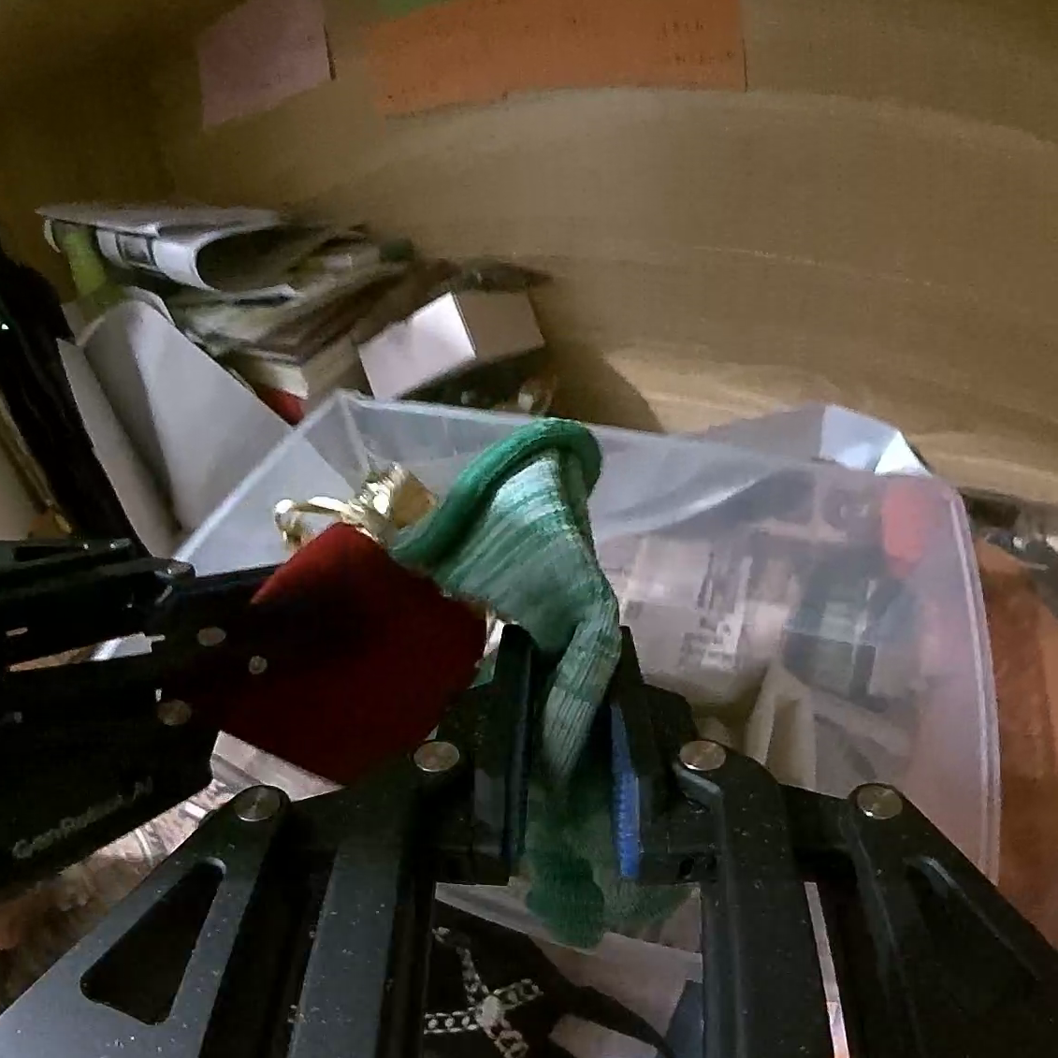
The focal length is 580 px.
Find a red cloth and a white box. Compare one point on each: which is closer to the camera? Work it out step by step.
Red cloth: pixel (363, 644), depth ~ 14.4 cm
White box: pixel (461, 331), depth ~ 25.7 cm
Compare the depths: 14.4 < 25.7
Closer to the camera: red cloth
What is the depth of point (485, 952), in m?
0.117
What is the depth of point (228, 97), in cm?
28.6
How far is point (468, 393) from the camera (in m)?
0.292
